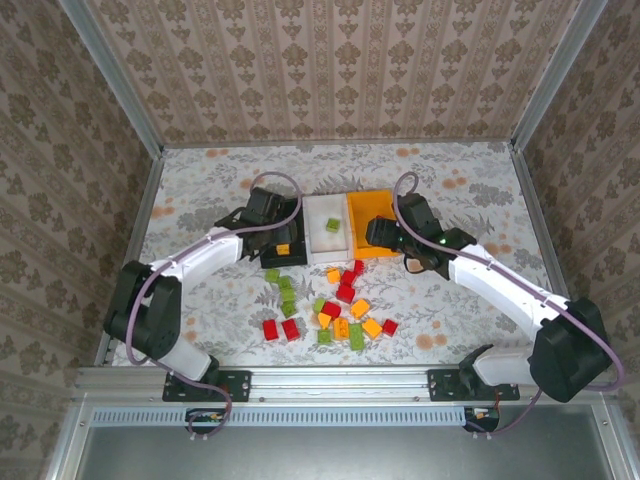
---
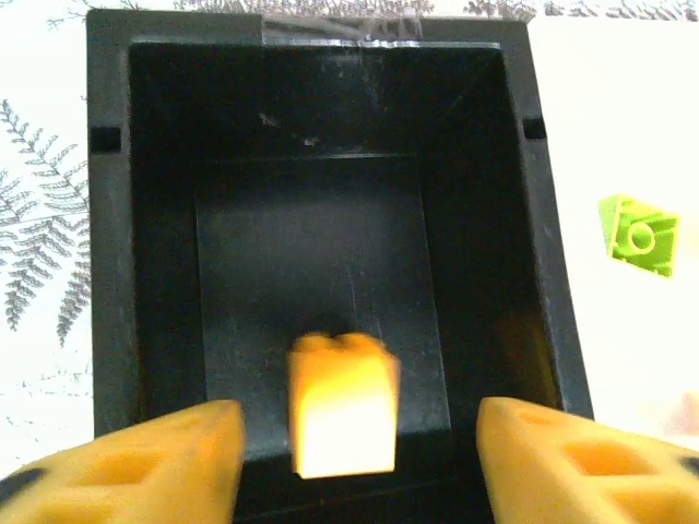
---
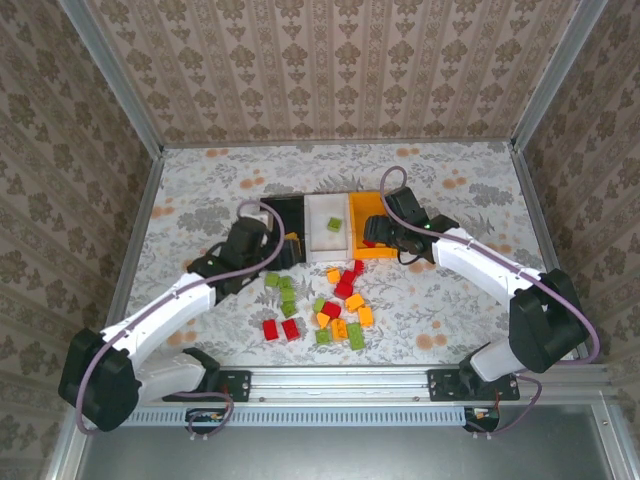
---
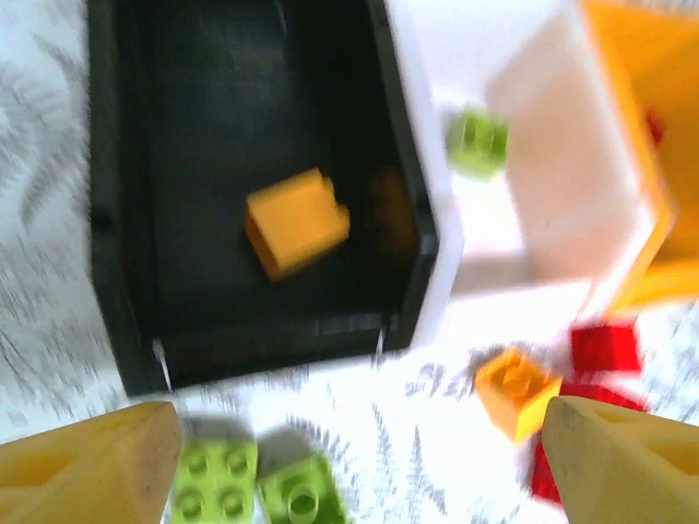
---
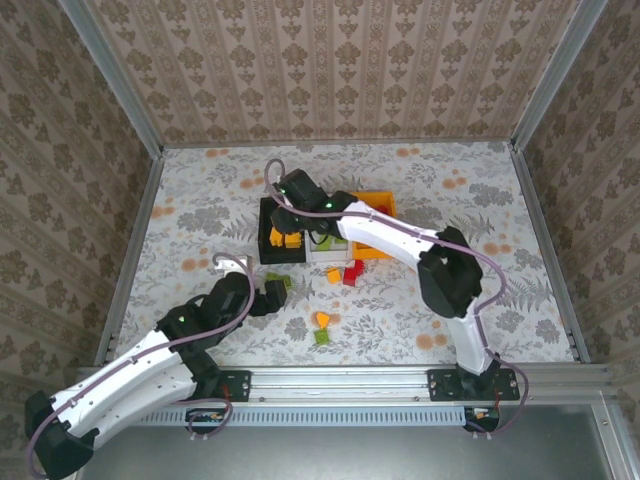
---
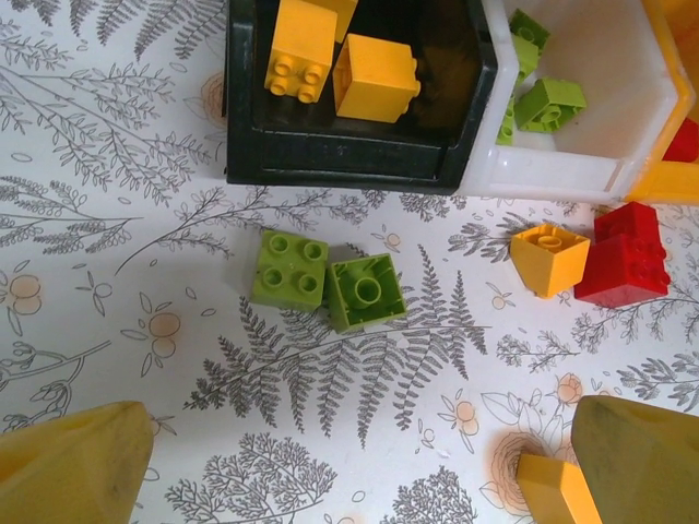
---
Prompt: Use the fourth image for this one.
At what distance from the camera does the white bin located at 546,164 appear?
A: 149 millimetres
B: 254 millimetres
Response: B

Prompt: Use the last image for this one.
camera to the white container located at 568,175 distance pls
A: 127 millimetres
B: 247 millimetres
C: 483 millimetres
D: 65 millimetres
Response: B

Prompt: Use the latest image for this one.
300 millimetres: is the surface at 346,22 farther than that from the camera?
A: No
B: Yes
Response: A

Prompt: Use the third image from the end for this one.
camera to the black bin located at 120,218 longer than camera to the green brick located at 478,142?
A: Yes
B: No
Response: B

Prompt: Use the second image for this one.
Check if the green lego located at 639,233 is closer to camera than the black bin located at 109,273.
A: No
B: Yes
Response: A

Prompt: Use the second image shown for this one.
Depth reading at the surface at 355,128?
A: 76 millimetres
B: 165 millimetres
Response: B

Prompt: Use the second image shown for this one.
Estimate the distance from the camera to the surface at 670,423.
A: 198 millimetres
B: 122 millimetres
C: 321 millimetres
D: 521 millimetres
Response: A

